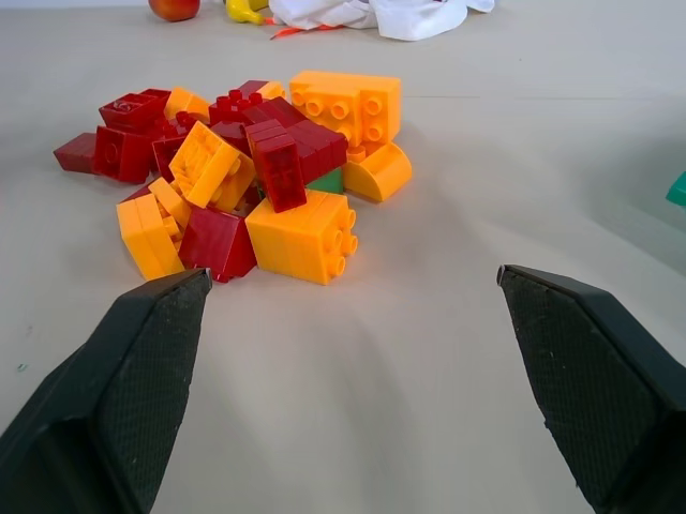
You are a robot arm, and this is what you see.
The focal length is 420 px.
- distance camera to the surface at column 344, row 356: 15.9 cm
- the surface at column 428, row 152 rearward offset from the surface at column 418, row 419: 12.2 cm
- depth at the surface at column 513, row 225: 20.3 cm
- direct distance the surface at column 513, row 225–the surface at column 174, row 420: 17.6 cm
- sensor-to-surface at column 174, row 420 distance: 7.9 cm
